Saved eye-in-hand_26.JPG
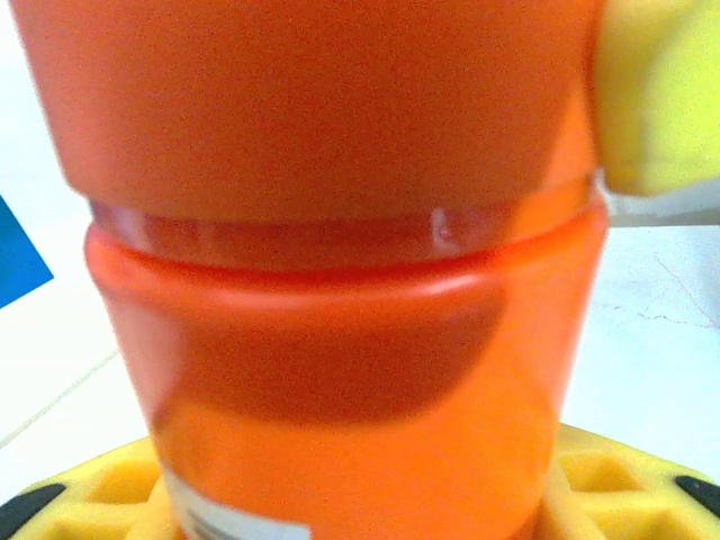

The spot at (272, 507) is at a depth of fifty-two millimetres.
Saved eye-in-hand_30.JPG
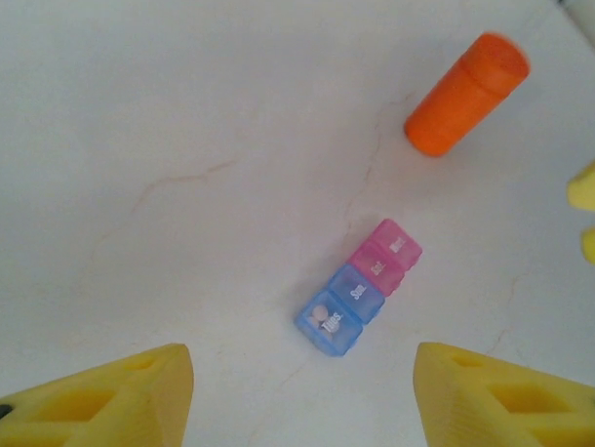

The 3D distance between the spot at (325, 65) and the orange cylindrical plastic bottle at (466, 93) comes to one hundred forty-seven millimetres.
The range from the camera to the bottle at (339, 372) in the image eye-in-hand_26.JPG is forty-four millimetres.
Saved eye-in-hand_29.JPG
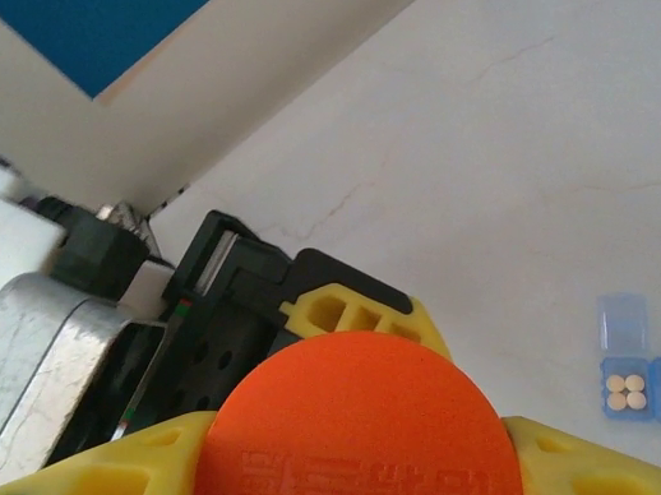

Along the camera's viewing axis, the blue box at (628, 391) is three hundred three millimetres out.
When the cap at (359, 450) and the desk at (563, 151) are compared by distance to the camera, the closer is the cap.
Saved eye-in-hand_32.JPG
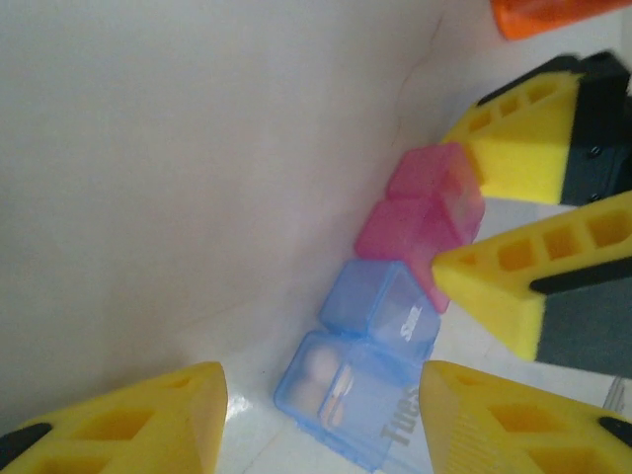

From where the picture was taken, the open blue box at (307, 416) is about one hundred seven millimetres away.
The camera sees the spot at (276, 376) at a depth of one hundred seventeen millimetres.
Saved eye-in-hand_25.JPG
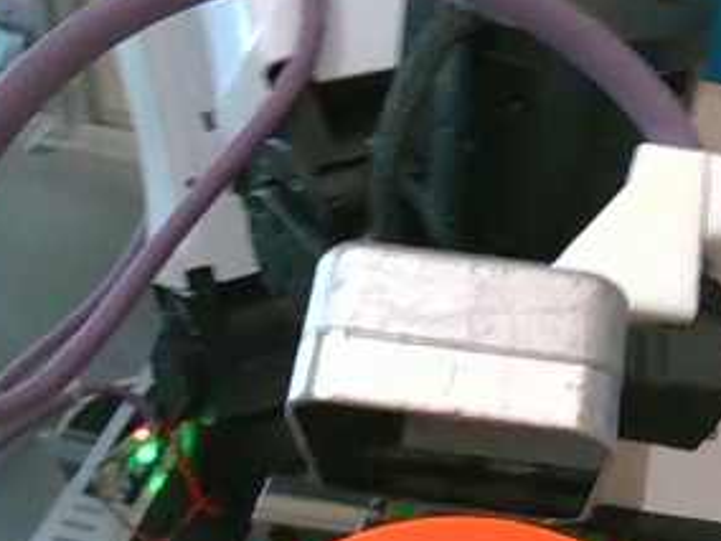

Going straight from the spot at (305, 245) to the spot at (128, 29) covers one hundred twenty-four millimetres.
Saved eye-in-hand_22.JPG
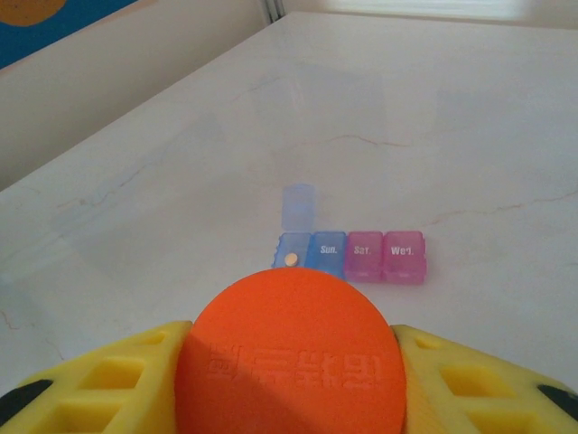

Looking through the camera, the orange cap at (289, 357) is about seventy-five millimetres away.
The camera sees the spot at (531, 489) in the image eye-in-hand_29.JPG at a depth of seventy millimetres.
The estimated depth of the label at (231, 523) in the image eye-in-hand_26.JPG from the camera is fifty-five millimetres.
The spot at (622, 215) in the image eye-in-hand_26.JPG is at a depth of six hundred twenty-one millimetres.
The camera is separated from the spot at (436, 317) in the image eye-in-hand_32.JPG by one hundred thirty-eight millimetres.
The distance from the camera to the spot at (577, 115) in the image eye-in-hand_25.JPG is two hundred one millimetres.
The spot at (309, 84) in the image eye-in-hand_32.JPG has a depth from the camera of one hundred twenty-three millimetres.
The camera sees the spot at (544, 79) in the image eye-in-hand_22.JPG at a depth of three hundred eighty-two millimetres.
